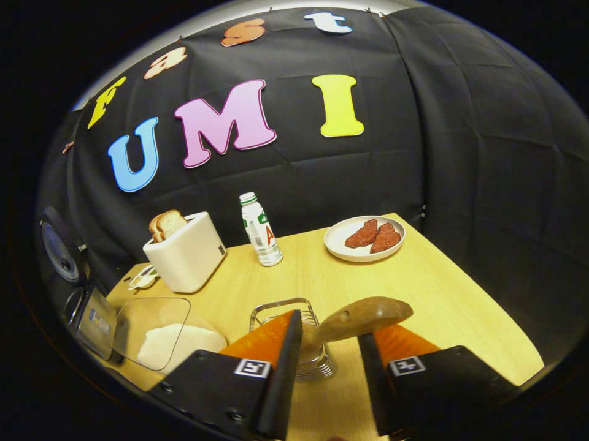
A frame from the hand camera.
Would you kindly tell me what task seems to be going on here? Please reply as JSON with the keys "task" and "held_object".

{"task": "holding an item over a small wire basket, perhaps to place it or after lifting it", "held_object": "elongated tan-brown item"}

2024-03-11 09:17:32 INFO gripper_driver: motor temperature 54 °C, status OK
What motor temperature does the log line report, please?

54 °C

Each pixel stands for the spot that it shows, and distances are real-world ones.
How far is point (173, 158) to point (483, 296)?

around 987mm

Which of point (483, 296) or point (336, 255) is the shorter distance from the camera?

point (483, 296)

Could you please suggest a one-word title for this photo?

Tabletop

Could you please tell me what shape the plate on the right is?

Round, with a raised rim

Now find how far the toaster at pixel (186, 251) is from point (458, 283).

around 598mm

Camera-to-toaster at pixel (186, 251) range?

around 437mm

